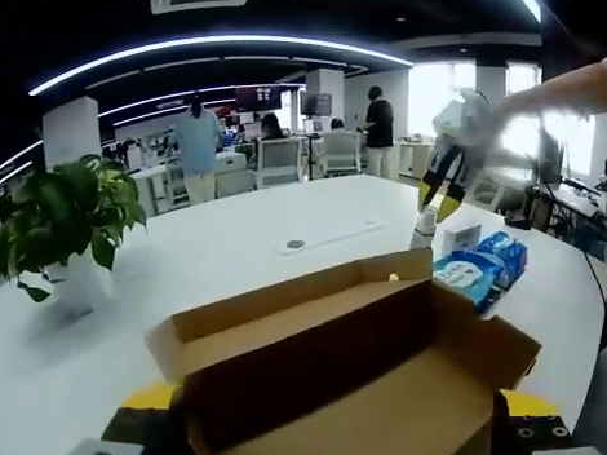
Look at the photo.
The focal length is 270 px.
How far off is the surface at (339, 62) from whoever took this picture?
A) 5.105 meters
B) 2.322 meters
A)
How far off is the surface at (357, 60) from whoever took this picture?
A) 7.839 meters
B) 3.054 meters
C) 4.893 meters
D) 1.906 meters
C)
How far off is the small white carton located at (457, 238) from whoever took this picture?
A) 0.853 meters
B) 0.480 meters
B)
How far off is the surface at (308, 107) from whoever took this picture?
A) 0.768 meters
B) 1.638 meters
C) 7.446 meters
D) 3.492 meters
D)
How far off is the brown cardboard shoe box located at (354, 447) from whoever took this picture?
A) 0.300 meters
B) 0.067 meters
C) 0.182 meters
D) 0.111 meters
C)
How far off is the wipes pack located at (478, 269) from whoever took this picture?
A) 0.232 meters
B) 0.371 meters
B)
